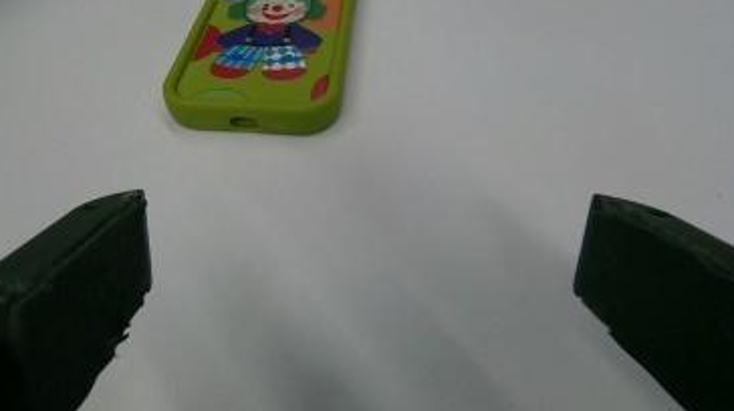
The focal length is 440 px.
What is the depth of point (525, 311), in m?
0.13
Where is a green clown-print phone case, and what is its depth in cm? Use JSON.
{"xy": [257, 71], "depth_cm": 18.8}
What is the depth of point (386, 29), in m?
0.22
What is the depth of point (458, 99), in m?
0.19
